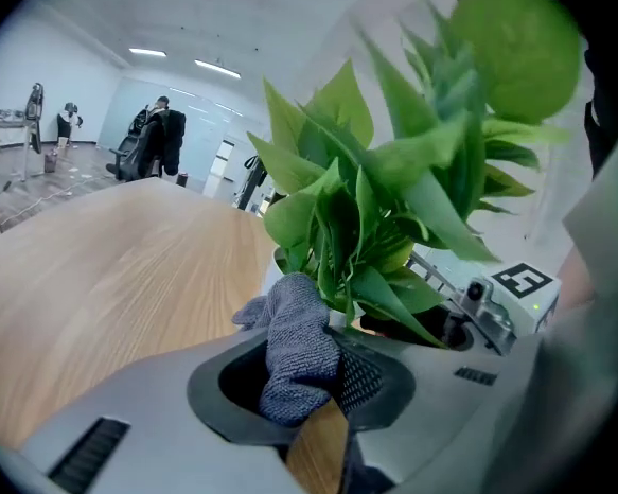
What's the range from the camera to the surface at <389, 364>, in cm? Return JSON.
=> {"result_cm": 5.5}
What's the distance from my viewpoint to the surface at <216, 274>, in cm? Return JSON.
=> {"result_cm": 22.3}
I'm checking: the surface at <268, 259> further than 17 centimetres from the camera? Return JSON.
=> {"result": true}
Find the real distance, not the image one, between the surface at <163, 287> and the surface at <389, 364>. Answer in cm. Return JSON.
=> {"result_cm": 22.7}
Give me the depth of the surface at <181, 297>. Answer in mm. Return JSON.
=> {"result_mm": 152}
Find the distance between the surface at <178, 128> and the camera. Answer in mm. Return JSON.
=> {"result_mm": 1066}
